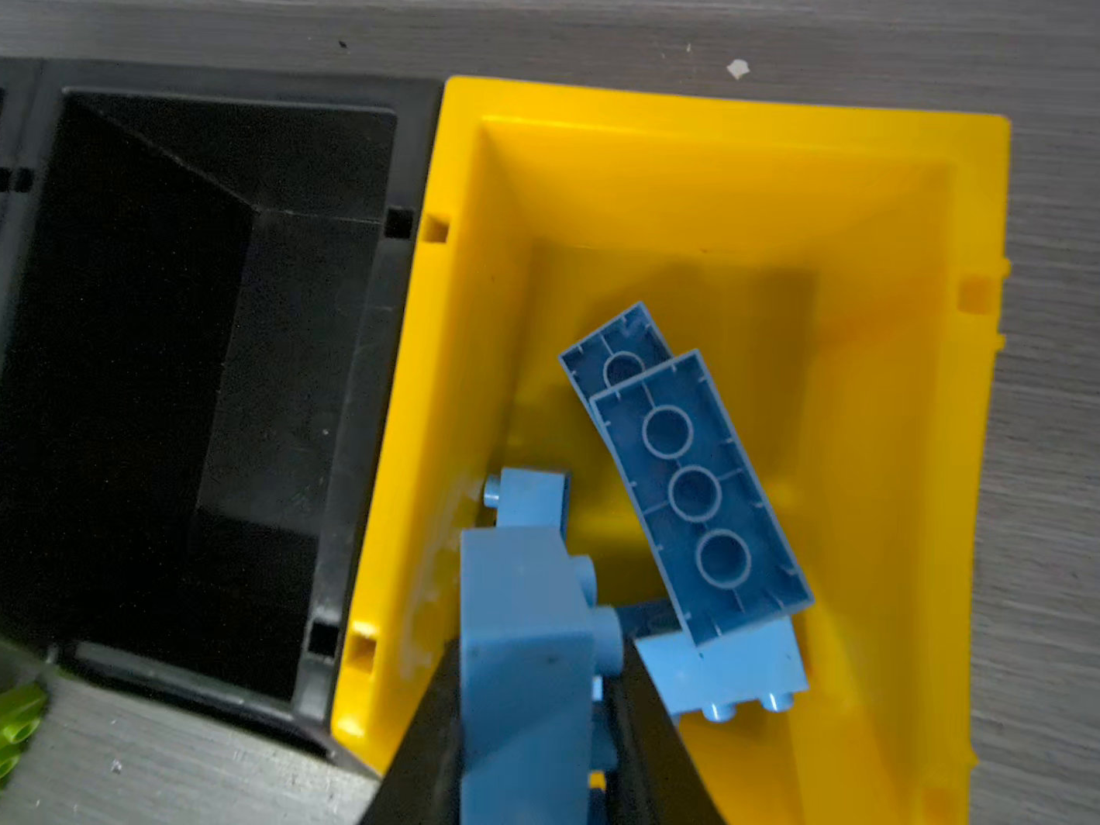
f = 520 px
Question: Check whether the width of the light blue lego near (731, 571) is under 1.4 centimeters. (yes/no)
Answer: No.

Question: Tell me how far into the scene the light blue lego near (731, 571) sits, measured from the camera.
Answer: Approximately 13 centimeters.

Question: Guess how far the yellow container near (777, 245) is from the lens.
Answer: Approximately 16 centimeters.

